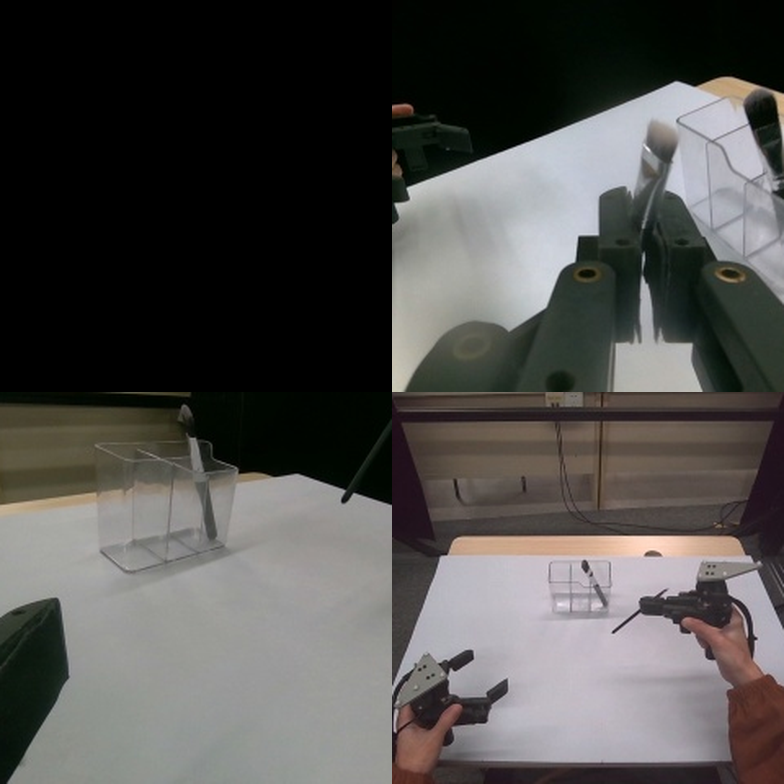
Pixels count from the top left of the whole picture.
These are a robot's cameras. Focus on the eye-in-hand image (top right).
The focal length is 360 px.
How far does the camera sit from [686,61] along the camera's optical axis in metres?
1.039

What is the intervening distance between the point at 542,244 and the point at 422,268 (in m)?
0.136

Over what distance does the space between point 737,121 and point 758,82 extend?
104.8 centimetres

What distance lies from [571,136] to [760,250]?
1.168ft

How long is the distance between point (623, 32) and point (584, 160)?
0.598 metres

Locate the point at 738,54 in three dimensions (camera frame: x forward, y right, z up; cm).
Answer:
(110.4, 48.4, 45.2)

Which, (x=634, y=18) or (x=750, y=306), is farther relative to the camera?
(x=634, y=18)

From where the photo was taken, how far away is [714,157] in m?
0.262

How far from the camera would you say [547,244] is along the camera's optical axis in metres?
0.367

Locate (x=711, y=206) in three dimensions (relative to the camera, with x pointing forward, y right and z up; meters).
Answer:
(0.300, 0.106, -0.009)

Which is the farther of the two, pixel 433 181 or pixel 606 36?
pixel 606 36

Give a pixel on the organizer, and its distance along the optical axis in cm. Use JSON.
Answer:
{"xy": [782, 186], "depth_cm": 23.6}

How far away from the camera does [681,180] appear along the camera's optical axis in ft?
1.286

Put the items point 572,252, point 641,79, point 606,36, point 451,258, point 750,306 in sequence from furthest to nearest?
1. point 641,79
2. point 606,36
3. point 451,258
4. point 572,252
5. point 750,306

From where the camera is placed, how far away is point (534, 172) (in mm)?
489

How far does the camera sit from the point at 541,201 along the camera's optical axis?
16.90 inches

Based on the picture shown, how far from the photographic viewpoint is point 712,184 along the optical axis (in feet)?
0.920

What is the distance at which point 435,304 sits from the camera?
0.341 meters
